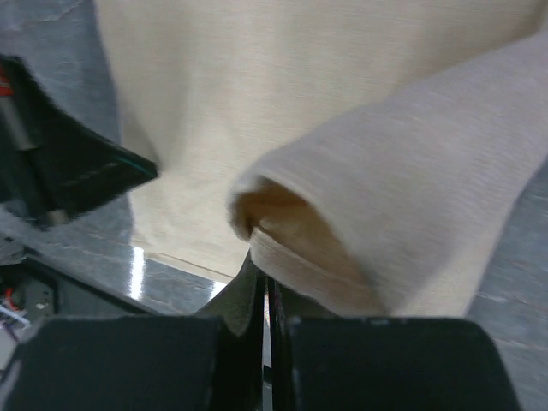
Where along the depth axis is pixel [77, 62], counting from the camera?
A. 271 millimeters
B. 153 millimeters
A. 271 millimeters

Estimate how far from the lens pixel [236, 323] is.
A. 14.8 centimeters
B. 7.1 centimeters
B. 7.1 centimeters

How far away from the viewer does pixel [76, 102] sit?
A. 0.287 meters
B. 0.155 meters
A. 0.287 meters

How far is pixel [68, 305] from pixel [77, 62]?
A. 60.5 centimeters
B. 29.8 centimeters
B. 29.8 centimeters

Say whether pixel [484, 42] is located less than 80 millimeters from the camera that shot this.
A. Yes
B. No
B. No

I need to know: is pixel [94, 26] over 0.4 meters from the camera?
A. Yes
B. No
B. No

